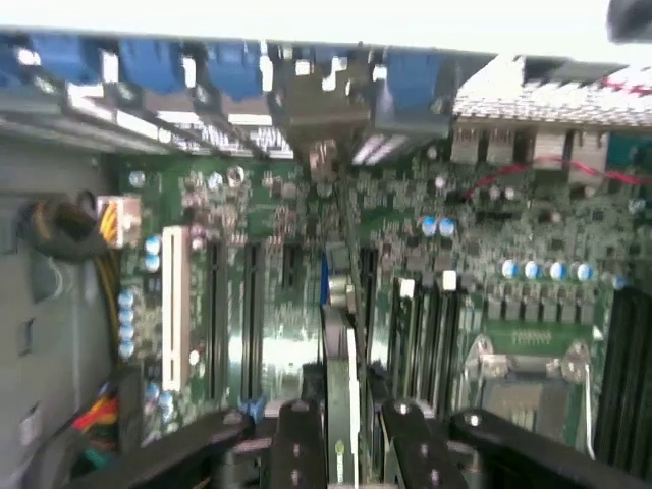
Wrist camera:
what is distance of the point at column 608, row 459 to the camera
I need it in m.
0.23
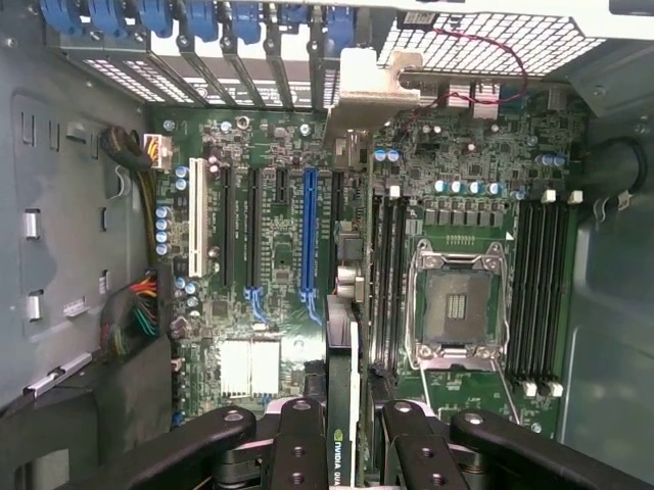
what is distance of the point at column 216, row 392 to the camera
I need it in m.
0.32
